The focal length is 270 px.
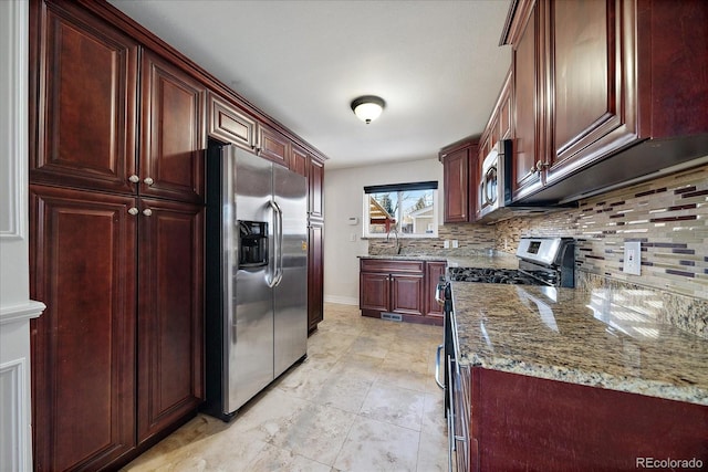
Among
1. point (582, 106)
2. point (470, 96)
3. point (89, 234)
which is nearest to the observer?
point (582, 106)

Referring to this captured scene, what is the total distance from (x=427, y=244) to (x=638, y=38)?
354 centimetres

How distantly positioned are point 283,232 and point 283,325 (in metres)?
0.74

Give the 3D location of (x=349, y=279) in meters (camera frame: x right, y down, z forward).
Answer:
(-0.08, 0.72, 4.47)

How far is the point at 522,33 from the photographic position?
3.96 feet

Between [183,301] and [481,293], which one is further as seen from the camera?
[183,301]

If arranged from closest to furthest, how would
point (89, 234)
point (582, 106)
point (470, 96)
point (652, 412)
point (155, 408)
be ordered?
point (652, 412) → point (582, 106) → point (89, 234) → point (155, 408) → point (470, 96)

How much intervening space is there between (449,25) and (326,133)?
1.69 meters

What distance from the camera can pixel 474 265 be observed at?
1.99 m

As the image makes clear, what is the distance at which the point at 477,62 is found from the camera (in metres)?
1.70

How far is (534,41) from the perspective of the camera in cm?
106

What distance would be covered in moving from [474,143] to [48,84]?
334cm

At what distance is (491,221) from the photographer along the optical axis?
124 inches

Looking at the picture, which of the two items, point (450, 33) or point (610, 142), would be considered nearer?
point (610, 142)

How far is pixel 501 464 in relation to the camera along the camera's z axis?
560 mm

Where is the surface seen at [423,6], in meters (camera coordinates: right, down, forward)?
(0.33, -1.11, 1.29)

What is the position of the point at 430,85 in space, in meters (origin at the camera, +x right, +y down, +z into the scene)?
(0.57, -1.12, 1.98)

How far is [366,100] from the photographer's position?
2.15 metres

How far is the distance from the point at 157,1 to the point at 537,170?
188cm

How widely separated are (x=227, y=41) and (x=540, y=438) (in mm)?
2118

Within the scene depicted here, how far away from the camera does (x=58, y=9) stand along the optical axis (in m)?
1.08

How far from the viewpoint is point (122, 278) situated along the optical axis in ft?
4.26

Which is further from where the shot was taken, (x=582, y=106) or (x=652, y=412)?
(x=582, y=106)
